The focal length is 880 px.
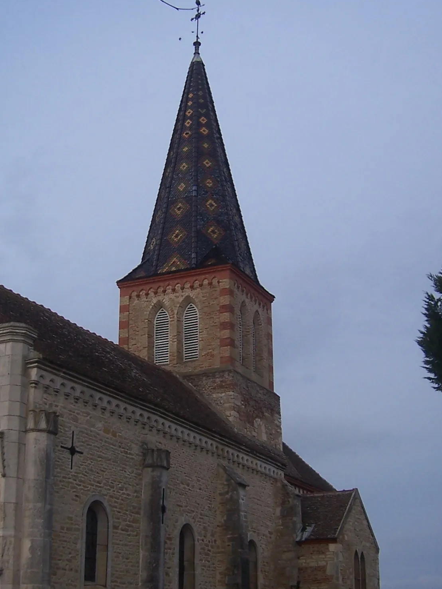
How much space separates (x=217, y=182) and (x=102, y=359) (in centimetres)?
1333

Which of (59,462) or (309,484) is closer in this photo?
(59,462)

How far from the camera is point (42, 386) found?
59.4ft

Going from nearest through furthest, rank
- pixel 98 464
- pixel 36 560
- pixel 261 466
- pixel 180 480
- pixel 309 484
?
pixel 36 560 → pixel 98 464 → pixel 180 480 → pixel 261 466 → pixel 309 484

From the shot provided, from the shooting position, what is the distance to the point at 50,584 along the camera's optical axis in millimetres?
17232

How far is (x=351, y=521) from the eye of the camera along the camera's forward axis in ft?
99.7

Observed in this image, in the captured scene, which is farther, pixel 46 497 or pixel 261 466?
pixel 261 466

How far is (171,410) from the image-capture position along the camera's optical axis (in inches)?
898

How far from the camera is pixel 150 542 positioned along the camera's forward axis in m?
20.7

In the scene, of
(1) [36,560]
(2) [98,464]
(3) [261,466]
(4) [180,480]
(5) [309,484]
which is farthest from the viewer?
(5) [309,484]

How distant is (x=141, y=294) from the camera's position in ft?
108

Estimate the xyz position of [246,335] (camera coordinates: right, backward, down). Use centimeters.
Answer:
(95, -3266, 153)

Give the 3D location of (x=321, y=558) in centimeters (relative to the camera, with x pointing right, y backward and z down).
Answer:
(321, -2824, 848)

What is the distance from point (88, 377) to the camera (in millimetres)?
19372

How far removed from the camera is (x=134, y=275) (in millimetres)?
33320

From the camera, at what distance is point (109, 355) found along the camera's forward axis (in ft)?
81.4

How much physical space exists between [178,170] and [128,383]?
14.6 m

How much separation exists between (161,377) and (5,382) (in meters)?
10.9

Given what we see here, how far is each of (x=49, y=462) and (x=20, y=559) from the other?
1932 mm

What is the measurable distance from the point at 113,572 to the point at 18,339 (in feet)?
19.1

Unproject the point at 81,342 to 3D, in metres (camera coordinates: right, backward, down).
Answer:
(-3.76, -23.66, 1.29)

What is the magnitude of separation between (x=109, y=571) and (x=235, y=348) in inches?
502
